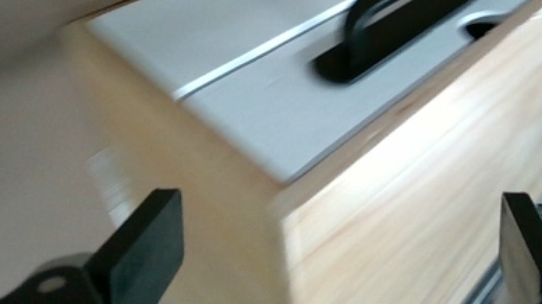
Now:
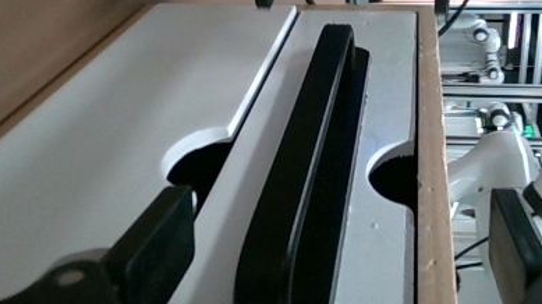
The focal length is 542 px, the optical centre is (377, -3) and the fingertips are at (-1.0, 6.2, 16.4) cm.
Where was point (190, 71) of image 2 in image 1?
out of view
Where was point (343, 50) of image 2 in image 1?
out of view
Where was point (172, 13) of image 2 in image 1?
out of view
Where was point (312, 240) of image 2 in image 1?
[392, 31]
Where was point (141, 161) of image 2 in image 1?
out of view
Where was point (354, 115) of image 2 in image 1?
out of view
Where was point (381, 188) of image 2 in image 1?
[466, 31]
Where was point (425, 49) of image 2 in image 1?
out of view
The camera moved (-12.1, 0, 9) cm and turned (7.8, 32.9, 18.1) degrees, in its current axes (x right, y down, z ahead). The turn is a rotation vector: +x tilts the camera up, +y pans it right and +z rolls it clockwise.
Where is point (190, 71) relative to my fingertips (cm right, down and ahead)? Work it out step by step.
Same point in image 1: out of view, so can't triangulate
Depth by eye ≈ 29.4 cm
Right of the camera = (x - centre x) * depth / focal length = (190 - 377) * 29.4 / 542 = -10.1 cm
Down from the camera = (y - centre y) * depth / focal length = (71 - (-3)) * 29.4 / 542 = 4.0 cm
From the fingertips = (right, down, depth) - fingertips = (-10.1, 4.0, 29.4) - (-1.0, 6.2, 16.4) = (-9.1, -2.2, 13.0) cm
Would closing now pinch that exact spot? no
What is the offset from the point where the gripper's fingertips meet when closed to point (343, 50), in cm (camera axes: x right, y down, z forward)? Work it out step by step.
Same point in image 1: out of view, so can't triangulate
Depth by eye ≈ 25.2 cm
Right of the camera = (x - centre x) * depth / focal length = (343 - 377) * 25.2 / 542 = -1.6 cm
Down from the camera = (y - centre y) * depth / focal length = (50 - (-3)) * 25.2 / 542 = 2.5 cm
From the fingertips = (right, down, depth) - fingertips = (-1.6, 2.5, 25.2) - (-1.0, 6.2, 16.4) = (-0.6, -3.7, 8.8) cm
Would closing now pinch that exact spot? no
